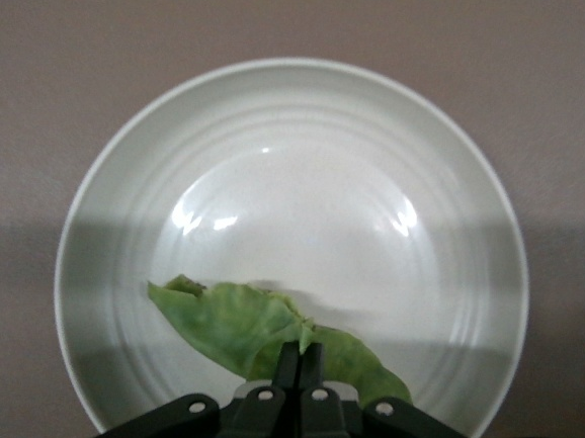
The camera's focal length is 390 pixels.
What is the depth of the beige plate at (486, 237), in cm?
16.2
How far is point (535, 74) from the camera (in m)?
0.185
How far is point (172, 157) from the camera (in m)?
0.174
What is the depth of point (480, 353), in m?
0.175
